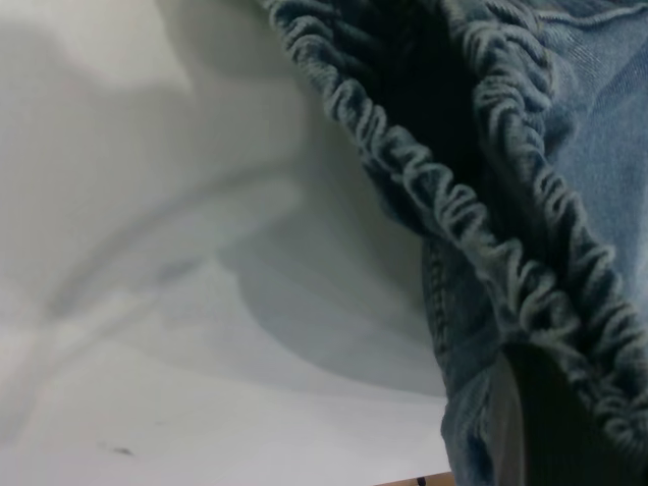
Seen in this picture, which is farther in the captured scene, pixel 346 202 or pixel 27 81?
pixel 346 202

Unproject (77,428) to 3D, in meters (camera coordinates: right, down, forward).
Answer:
(-0.077, 0.058, 0.197)

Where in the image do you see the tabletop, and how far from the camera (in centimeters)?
(151, 252), 18.7 centimeters

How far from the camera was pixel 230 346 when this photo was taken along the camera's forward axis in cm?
22.0

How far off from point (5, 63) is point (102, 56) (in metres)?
0.02

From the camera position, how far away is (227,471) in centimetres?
24.6

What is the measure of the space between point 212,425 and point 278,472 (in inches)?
2.00

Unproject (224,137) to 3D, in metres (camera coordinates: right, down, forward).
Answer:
(-0.029, -0.031, 0.185)

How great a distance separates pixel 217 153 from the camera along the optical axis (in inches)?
7.32

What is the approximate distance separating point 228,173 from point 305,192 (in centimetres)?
3.0

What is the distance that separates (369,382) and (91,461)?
4.66 inches

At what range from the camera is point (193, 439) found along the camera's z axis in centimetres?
22.8

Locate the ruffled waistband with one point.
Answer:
(477, 232)

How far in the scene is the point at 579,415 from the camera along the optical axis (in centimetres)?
10.1

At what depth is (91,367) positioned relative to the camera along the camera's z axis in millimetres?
191

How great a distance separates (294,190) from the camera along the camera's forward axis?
0.21 meters

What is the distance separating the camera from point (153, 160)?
176mm

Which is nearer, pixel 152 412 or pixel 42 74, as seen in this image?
pixel 42 74
